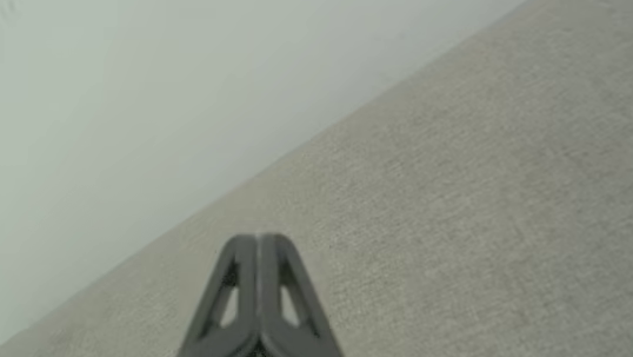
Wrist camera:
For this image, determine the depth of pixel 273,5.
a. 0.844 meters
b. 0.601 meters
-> b.
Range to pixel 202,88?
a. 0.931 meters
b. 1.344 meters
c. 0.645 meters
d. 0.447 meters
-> c.
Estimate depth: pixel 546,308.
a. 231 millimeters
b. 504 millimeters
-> a.
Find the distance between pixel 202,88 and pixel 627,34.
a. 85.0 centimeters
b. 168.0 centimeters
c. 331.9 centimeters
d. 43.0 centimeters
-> d.
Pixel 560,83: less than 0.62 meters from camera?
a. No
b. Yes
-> b.
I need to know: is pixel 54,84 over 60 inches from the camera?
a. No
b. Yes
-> a.
